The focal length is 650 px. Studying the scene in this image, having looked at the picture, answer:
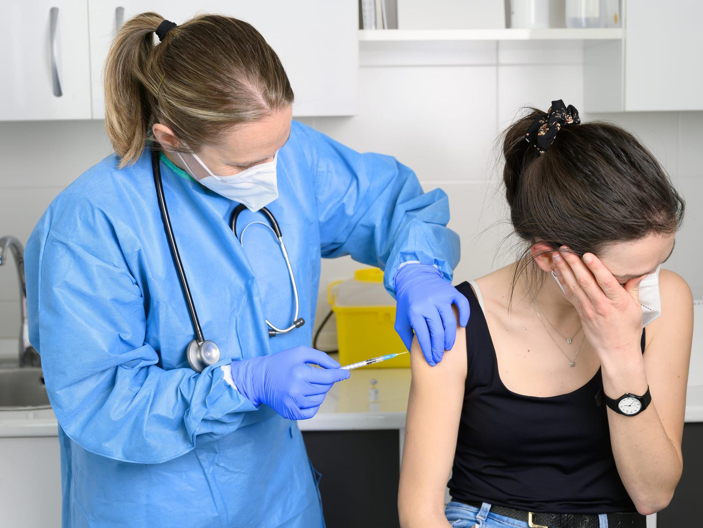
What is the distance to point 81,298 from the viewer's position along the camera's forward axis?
0.98m

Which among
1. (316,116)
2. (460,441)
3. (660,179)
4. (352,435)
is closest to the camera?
(660,179)

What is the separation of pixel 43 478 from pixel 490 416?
1102mm

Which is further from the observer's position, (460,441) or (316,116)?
(316,116)

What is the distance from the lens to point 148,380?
1009 millimetres

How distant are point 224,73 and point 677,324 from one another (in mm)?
893

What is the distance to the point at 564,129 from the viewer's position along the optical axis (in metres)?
1.08

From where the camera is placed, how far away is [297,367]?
102 cm

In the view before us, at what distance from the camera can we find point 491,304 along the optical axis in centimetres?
120

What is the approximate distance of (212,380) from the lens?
101 cm

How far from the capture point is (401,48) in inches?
76.2

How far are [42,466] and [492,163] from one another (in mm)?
1495

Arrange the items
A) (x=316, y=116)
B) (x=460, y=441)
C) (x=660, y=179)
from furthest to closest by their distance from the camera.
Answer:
(x=316, y=116), (x=460, y=441), (x=660, y=179)

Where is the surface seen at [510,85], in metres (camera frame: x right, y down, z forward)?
(0.49, -0.54, 1.98)

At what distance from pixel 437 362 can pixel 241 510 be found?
1.42 ft

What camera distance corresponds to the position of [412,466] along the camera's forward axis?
3.68 ft

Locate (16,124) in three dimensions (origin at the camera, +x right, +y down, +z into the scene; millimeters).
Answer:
(-1017, -424, 1955)

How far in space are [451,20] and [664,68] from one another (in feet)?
1.91

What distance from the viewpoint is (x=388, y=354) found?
184 centimetres

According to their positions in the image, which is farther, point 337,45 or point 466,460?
point 337,45

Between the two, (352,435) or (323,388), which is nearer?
(323,388)

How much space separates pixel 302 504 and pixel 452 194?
1107mm

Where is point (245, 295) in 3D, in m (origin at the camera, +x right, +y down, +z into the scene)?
(-0.18, 0.05, 1.12)
